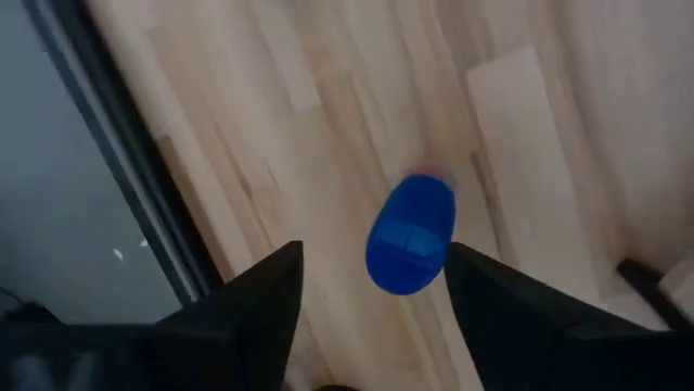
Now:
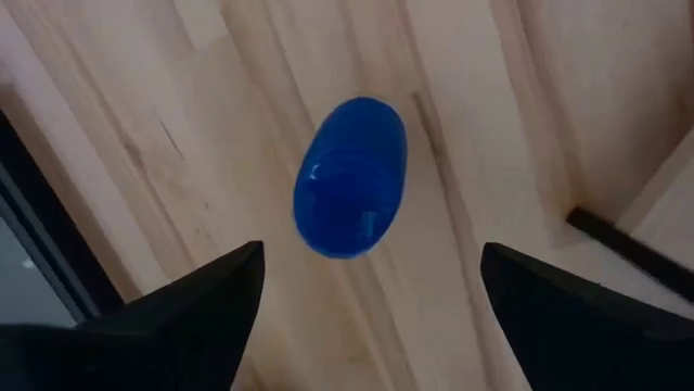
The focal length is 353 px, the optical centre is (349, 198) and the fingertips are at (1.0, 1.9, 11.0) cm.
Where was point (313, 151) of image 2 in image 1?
[383, 217]
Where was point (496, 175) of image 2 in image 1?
[545, 225]
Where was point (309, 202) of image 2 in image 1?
[377, 256]
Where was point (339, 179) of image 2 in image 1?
[401, 242]
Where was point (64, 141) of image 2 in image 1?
[198, 177]
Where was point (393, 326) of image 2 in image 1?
[445, 347]
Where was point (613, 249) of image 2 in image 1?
[654, 303]
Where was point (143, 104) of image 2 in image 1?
[256, 153]
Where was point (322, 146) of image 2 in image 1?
[389, 215]
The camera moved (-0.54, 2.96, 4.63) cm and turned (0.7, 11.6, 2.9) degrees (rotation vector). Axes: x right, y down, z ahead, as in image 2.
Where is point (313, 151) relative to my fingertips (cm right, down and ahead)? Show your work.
In image 1: (383, 217)
Lens distortion: small
Without the rotation = (383, 217) rotated by (-0.7, -11.6, -2.9) degrees = (312, 221)
Shift in y = 221 - 151 = 70 px
Pixels from centre = 221 - 198 = 23 px
Depth = (focal length * move down - pixels from centre * move ahead) / shift = (353 * 2.96 - 23 * 4.63) / 70 = (1044.88 - 106.49) / 70 = 938.39 / 70 = 13.4 cm
Right of the camera = (x - centre x) * depth / focal length = (313 - 349) * 13.4 / 353 = -1.4 cm
Down from the camera = (y - centre y) * depth / focal length = (151 - 198) * 13.4 / 353 = -1.8 cm
Offset = (right, down, depth) - fingertips = (-1.4, -1.8, 13.4) - (1.0, 1.9, 11.0) = (-2.4, -3.7, 2.4) cm
Between the fingers? no
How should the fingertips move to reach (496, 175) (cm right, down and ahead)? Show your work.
In image 1: (545, 225)
Lens distortion: small
Without the rotation = (545, 225) rotated by (-0.7, -11.6, -2.9) degrees = (461, 219)
Shift in y = 219 - 175 = 44 px
Pixels from centre = 219 - 198 = 21 px
Depth = (focal length * move down - pixels from centre * move ahead) / shift = (353 * 2.96 - 21 * 4.63) / 44 = (1044.88 - 97.23) / 44 = 947.65 / 44 = 21.5 cm
Right of the camera = (x - centre x) * depth / focal length = (496 - 349) * 21.5 / 353 = 9.0 cm
Down from the camera = (y - centre y) * depth / focal length = (175 - 198) * 21.5 / 353 = -1.4 cm
Offset = (right, down, depth) - fingertips = (9.0, -1.4, 21.5) - (1.0, 1.9, 11.0) = (8.0, -3.3, 10.5) cm
Between the fingers? no
